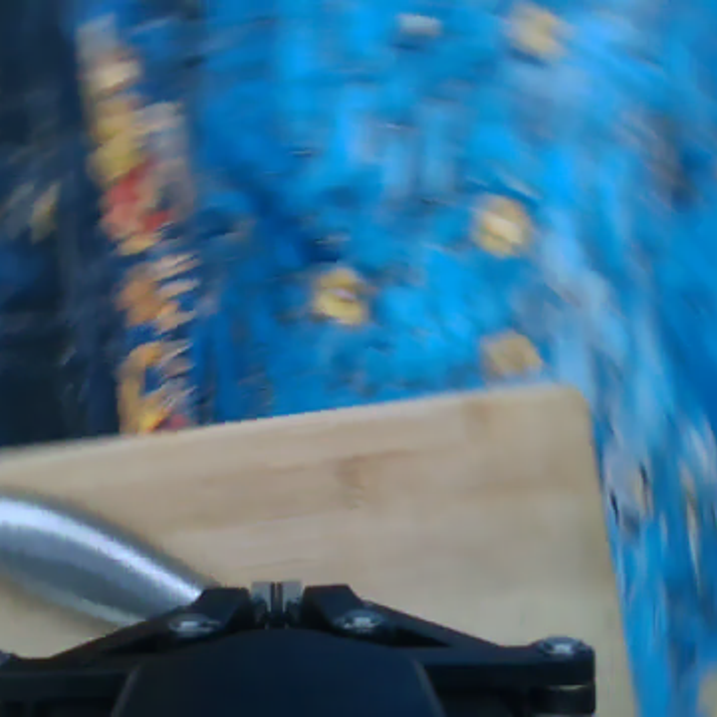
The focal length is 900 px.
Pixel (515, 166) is 0.0 cm above the table.
